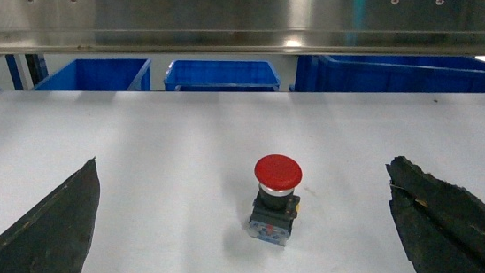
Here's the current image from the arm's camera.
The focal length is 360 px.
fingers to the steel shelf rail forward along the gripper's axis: 36.8 centimetres
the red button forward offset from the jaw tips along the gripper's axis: 14.3 centimetres
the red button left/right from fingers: right: 4.7 centimetres
